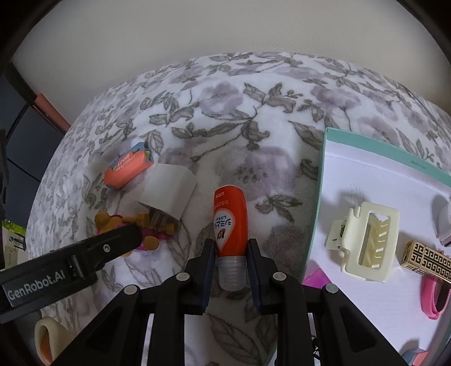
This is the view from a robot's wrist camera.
the small orange bottle located at column 230, row 210 observed depth: 4.7 inches
the small orange bottle located at column 230, row 210 width estimate: 0.9 inches
